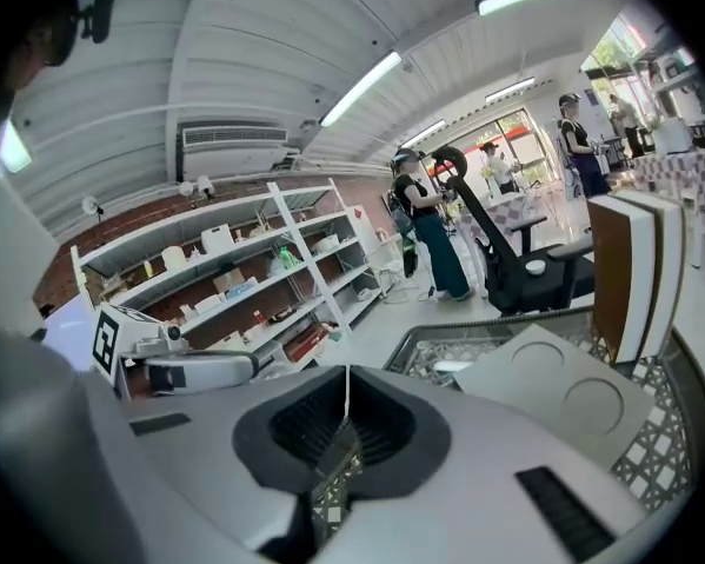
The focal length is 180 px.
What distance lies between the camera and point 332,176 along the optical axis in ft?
11.394

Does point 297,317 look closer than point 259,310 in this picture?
Yes

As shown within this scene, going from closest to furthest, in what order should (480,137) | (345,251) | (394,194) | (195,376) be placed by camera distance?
(195,376)
(394,194)
(345,251)
(480,137)

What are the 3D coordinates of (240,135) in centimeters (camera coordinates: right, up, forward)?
(-123.2, 160.9, 142.6)

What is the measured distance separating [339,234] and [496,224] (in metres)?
2.133

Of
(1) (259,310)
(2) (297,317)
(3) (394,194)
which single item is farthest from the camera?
(1) (259,310)

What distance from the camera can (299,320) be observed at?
7.658 ft

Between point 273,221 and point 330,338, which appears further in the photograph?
point 273,221

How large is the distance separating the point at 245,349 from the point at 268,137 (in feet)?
7.757

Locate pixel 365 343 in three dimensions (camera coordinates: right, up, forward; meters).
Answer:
(0.138, -0.652, 1.833)

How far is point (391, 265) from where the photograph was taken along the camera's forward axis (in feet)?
7.986

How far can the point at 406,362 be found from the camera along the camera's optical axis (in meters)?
0.412

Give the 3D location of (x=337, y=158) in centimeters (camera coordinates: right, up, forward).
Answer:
(-34.0, 277.0, 349.8)

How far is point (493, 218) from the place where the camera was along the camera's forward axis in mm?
1135

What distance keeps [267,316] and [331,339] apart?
91.7cm

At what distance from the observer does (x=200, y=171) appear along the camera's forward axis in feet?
4.864

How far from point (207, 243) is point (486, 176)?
8.887ft

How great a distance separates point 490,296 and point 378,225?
12.239 feet

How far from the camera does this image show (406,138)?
3.582 m

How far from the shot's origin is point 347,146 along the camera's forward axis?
3.181 meters

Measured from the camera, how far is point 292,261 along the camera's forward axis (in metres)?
1.804

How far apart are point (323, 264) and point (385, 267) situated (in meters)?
1.009
